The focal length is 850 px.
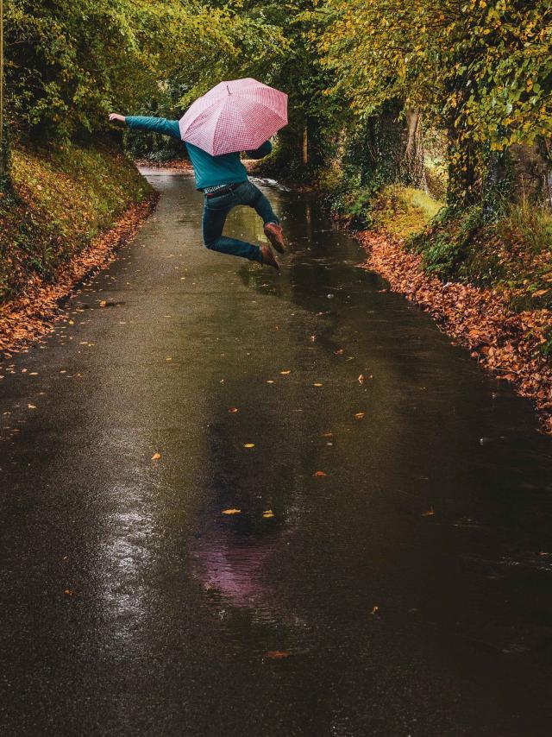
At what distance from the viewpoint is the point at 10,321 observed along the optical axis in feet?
36.1

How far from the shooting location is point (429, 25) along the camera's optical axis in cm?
1182

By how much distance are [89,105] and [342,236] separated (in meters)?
7.90

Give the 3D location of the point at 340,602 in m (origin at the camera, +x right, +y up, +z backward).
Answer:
(0.33, -1.21, -4.37)

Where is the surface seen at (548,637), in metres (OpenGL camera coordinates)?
(1.29, -1.28, -4.03)

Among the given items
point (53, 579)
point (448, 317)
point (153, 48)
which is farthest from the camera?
point (153, 48)

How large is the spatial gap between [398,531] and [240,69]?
29.4 meters

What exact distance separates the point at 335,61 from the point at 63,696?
676 inches

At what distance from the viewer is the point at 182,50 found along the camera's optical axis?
23109mm

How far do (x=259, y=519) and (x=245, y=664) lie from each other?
166cm

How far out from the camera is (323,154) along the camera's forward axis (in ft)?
114

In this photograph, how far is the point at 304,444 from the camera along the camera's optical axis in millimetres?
6871

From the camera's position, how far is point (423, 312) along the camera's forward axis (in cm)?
1198

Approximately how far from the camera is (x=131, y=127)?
7996mm

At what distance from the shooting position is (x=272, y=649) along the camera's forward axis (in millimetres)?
3953

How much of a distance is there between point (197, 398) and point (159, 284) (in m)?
6.75

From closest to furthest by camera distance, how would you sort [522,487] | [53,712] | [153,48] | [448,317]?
[53,712]
[522,487]
[448,317]
[153,48]

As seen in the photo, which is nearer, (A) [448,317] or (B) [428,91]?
(A) [448,317]

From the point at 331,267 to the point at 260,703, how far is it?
519 inches

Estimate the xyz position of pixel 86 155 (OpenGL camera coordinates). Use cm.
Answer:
(-589, 661, -2638)

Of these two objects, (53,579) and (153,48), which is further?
(153,48)

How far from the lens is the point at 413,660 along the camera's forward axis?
3842 millimetres

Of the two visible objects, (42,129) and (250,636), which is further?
(42,129)
